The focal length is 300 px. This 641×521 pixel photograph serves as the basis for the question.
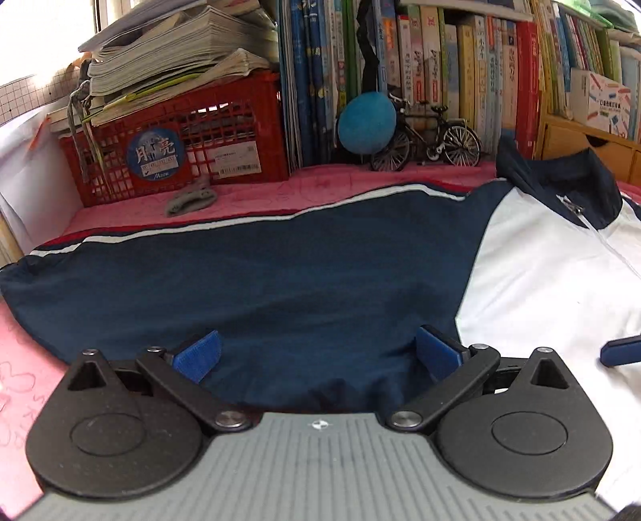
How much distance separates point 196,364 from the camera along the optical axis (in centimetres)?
10.6

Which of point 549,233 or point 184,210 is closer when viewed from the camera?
point 549,233

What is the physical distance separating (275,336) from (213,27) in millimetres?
287

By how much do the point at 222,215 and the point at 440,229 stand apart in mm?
211

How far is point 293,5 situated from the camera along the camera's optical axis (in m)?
0.249

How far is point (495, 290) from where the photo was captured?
0.518 ft

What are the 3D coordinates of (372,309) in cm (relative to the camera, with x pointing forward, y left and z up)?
(15.6, -2.8, -2.7)

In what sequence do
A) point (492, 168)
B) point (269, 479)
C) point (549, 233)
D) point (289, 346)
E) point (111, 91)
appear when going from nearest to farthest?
point (269, 479)
point (289, 346)
point (549, 233)
point (111, 91)
point (492, 168)

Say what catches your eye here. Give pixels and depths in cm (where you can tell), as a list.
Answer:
- model bicycle [429, 140]: 35.1 cm
- grey scrap [190, 198]: 31.4 cm
- blue ball [367, 122]: 30.3 cm
- pink sheet [24, 369]
- red crate [180, 148]: 34.4 cm

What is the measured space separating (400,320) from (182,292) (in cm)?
14.1

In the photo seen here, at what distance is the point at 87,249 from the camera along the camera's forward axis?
0.249 meters

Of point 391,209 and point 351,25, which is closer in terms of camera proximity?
point 391,209

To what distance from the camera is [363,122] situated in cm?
30.4

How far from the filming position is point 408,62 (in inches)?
12.14

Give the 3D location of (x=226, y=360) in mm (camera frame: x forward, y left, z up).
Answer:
(136, 46, -50)

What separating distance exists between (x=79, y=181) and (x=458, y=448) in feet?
1.816

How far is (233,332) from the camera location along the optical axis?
0.512ft

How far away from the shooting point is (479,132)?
14.19 inches
